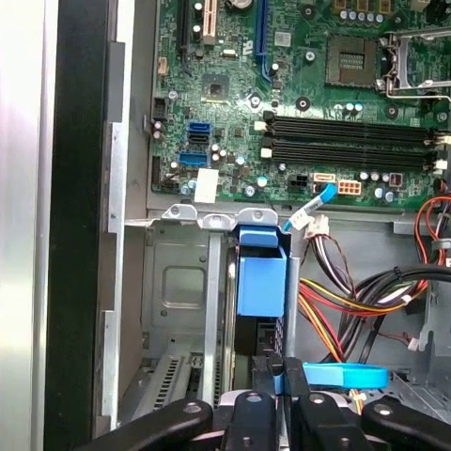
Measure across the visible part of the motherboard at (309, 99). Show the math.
Actual size ≈ 24.5 cm
Opposite edges: (153, 93), (448, 105)
Size in the image = √((448 - 153)² + (105 - 93)²) = 295 px
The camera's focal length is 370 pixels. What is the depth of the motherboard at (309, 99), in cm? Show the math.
Depth = focal length · actual size / size in the image = 370 · 24.5 / 295 = 30.7 cm
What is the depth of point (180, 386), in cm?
25.1
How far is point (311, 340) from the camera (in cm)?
32.1
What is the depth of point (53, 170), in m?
0.142
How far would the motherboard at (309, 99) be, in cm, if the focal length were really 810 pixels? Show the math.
Depth = focal length · actual size / size in the image = 810 · 24.5 / 295 = 67.3 cm
